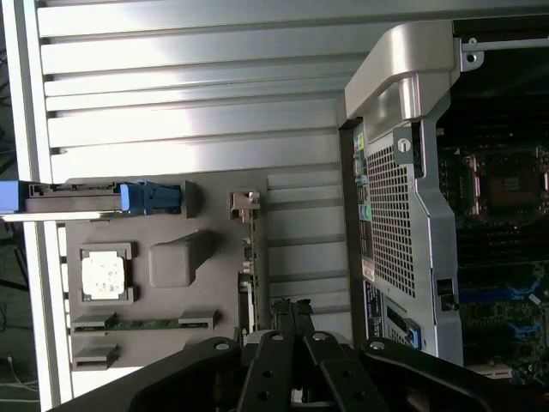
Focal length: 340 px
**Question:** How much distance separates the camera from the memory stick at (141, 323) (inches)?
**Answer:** roughly 13.9 in

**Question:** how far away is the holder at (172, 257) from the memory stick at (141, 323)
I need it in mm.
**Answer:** roughly 171 mm

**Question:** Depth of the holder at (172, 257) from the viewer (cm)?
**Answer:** roughly 22.3 cm

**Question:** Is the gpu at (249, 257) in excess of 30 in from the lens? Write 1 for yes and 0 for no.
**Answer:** 0

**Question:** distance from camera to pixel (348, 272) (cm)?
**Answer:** roughly 35.8 cm

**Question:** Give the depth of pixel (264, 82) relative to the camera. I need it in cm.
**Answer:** roughly 36.5 cm

